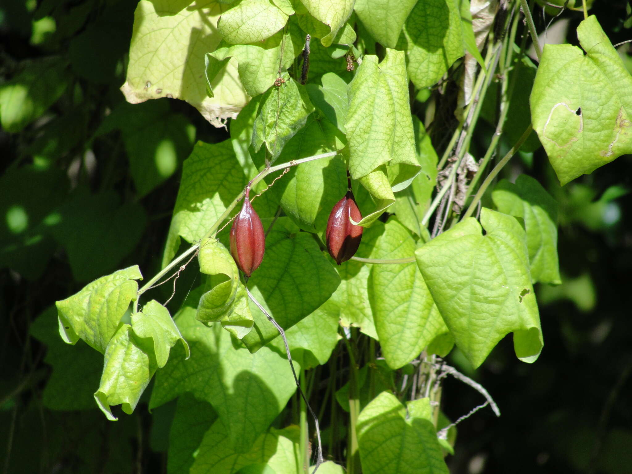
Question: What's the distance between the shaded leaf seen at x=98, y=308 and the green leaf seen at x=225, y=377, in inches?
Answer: 4.8

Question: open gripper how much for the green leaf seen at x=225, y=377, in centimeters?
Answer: 9.3

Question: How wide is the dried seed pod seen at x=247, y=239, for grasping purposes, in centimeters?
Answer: 2.0

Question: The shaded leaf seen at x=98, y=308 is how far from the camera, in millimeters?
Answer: 439

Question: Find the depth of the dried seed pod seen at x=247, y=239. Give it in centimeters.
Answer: 44.6

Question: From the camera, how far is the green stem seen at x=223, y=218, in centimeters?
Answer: 45.5

